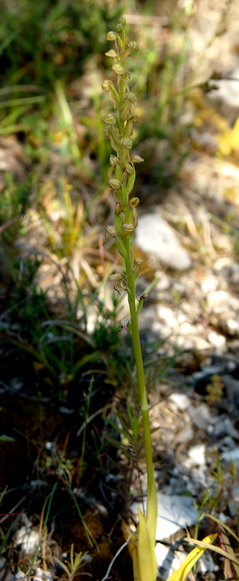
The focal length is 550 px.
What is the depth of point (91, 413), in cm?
40.0
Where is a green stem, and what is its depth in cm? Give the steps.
Position in the image: (140, 367)
Edge pixels: (126, 240), (150, 494)
Apparent size = √((150 - 126)² + (494 - 240)²) = 255 px
Physical size ≈ 13.2 cm
Distance = focal length · physical size / apparent size = 550 · 13.2 / 255 = 28.5 cm
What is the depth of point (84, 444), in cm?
37.3
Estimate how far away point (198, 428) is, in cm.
42.3
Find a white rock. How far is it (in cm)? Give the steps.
Position in the image: (172, 513)
Edge pixels: (135, 516), (197, 512)
Apparent size = √((197 - 135)² + (516 - 512)²) = 62 px
Physical size ≈ 3.9 cm
Distance = focal length · physical size / apparent size = 550 · 3.9 / 62 = 34.6 cm
